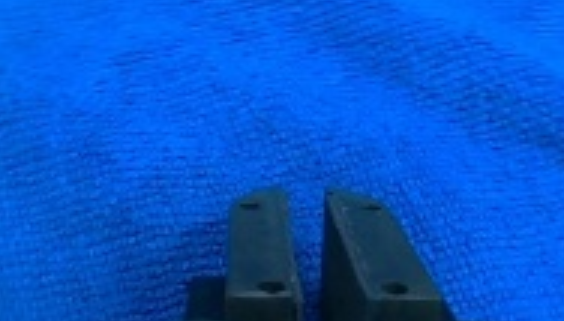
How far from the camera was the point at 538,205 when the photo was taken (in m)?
0.16

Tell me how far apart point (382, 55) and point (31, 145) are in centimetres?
9.1

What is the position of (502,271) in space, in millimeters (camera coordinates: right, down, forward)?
(49, 25, 149)

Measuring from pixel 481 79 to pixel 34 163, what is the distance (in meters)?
0.11

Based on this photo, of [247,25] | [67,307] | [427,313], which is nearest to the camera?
[427,313]

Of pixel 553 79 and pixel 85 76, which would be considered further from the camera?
pixel 553 79

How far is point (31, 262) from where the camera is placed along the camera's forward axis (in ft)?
0.39

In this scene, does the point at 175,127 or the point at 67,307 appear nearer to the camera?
the point at 67,307

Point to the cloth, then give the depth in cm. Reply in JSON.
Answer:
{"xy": [505, 28], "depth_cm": 18.5}

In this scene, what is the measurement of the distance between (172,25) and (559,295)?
11.2 cm

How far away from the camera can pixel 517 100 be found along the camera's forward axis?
6.76 inches

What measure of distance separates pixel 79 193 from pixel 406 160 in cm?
7.8

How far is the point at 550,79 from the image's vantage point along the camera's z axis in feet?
0.58

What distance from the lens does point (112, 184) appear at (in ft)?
0.43

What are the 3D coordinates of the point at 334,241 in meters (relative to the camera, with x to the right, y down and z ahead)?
(0.008, 0.012, 0.098)

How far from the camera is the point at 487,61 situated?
17.5 centimetres

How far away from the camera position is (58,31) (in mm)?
156

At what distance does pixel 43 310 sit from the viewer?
0.367ft
